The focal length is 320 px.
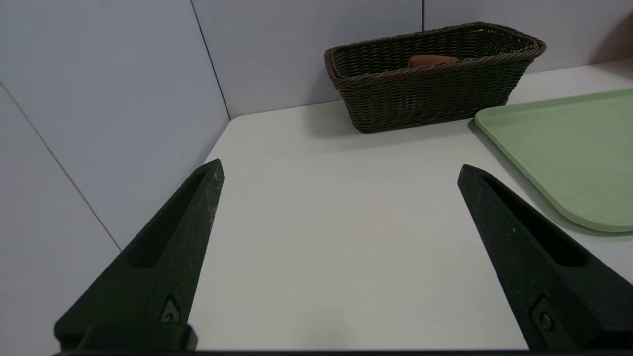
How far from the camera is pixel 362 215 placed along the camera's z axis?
350 mm

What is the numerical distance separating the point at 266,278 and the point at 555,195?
11.78 inches

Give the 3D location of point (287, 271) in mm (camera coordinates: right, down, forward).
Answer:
(-27, 86, 303)

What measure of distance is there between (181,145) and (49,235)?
245 millimetres

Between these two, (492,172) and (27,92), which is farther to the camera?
(492,172)

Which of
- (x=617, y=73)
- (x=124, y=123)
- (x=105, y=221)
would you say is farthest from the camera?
(x=617, y=73)

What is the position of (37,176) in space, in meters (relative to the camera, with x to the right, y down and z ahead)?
(-0.224, -0.003, 0.253)

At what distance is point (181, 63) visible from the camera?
50.0cm

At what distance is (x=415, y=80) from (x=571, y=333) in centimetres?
40.9

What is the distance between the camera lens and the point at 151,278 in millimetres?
70

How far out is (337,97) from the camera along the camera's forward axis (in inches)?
25.86

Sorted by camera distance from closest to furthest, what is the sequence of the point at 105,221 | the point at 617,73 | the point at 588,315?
the point at 588,315
the point at 105,221
the point at 617,73

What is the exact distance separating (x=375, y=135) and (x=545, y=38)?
385 mm

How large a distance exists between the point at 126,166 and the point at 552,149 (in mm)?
502

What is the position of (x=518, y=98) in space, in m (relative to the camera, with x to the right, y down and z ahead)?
(0.336, -0.135, 0.525)

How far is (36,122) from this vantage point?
25.7cm

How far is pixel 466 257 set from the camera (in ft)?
0.916

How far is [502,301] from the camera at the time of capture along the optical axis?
240 mm

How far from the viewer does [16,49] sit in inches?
9.69

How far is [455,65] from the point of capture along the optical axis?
414 millimetres

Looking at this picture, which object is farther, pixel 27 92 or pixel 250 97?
pixel 250 97

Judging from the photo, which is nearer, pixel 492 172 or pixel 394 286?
pixel 394 286

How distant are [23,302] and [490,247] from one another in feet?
1.015
